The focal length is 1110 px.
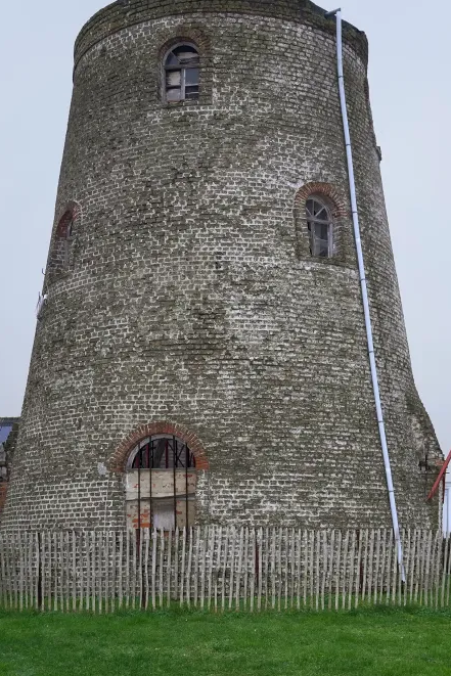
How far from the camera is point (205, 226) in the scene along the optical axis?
66.6 ft

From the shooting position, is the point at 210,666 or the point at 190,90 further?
the point at 190,90

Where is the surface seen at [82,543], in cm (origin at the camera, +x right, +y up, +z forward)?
(-234, -335, 1802)

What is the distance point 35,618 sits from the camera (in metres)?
17.1

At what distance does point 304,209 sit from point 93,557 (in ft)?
25.1

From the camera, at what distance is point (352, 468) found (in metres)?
19.8

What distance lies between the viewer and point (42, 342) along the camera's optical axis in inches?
866

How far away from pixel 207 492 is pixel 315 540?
6.97ft

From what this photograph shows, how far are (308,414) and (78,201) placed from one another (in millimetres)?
6364

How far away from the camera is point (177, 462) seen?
19.6m

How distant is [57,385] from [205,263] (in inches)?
145

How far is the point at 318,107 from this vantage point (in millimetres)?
21684

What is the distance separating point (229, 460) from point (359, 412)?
274cm

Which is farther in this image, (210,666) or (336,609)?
(336,609)

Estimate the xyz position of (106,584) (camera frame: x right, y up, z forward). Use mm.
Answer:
(-1892, -3930, 17616)

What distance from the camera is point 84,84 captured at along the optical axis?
22.8 metres

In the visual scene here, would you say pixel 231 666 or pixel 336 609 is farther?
pixel 336 609

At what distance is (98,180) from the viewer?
70.6 ft

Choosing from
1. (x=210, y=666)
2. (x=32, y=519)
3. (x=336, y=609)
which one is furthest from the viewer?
(x=32, y=519)

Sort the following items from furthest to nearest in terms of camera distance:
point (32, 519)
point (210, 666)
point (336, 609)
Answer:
point (32, 519) > point (336, 609) > point (210, 666)

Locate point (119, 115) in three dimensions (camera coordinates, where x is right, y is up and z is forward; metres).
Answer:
(-2.07, 4.34, 21.56)

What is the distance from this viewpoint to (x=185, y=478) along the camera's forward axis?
19.4 metres

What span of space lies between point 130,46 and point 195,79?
1.53 m
